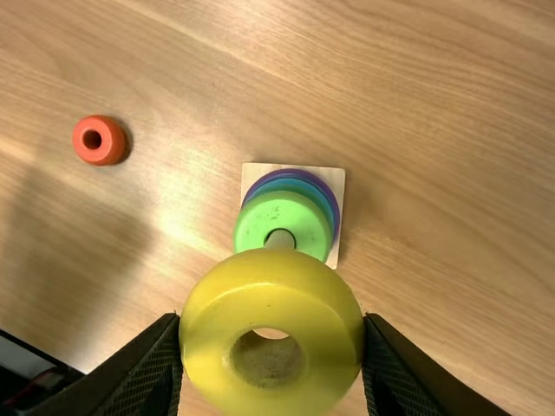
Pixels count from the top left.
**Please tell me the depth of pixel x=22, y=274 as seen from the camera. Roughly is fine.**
I'd estimate 33cm.

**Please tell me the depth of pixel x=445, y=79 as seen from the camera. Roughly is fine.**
I'd estimate 27cm.

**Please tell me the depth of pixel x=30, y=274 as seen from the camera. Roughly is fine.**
I'd estimate 33cm.

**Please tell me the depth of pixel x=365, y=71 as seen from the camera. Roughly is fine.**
I'd estimate 27cm.

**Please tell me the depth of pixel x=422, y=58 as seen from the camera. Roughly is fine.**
I'd estimate 27cm.

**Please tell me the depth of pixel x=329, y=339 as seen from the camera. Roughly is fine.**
I'd estimate 8cm.

